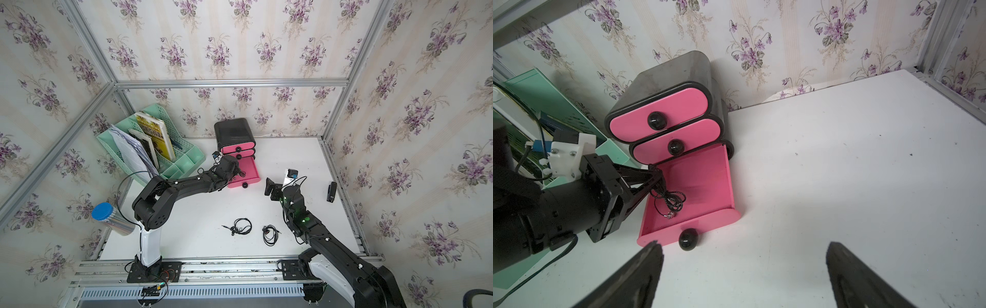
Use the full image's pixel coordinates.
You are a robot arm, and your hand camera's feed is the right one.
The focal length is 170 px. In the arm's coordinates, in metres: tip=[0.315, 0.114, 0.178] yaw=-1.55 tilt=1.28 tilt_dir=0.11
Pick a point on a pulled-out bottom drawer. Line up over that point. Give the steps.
Pulled-out bottom drawer: at (706, 181)
Spot straight below the gripper: (784, 303)
Offset right in the picture ≈ -0.128 m
Offset up in the picture ≈ 0.192 m
Picture right, in the arm's axes = (cos(yaw), sin(yaw)) = (cos(-1.55), sin(-1.55)) = (0.021, -1.000)
Picture up, in the arm's axes = (-sin(yaw), cos(yaw)) = (1.000, 0.021)
Move = offset right × picture right + offset up × picture up = -0.128 × (0.021, -1.000) + 0.192 × (1.000, 0.021) = (0.189, 0.132) m
New position = tip + move = (0.315, 0.114) + (0.189, 0.132) = (0.504, 0.246) m
Length of the move = √(0.189² + 0.132²) = 0.231 m
Lined up to begin with (within 0.02 m)? 0.231 ≥ 0.02, so no
